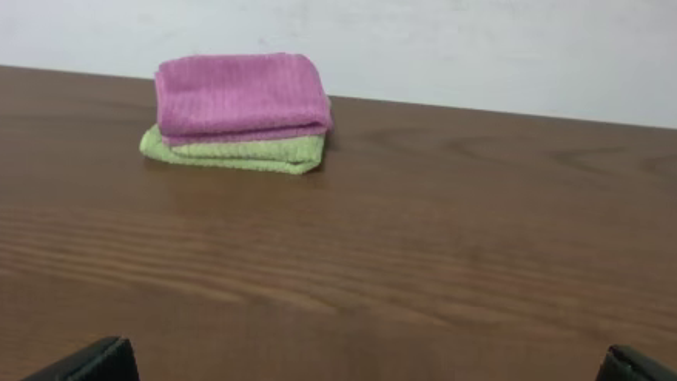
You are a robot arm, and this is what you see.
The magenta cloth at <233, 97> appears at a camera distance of 46.7 cm.
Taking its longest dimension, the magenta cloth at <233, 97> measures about 15.1 cm.
